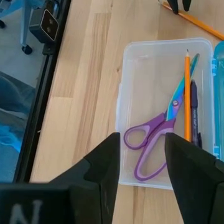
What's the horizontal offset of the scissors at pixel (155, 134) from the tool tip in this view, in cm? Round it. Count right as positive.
4
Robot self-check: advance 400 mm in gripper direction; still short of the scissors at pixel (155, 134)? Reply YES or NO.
NO
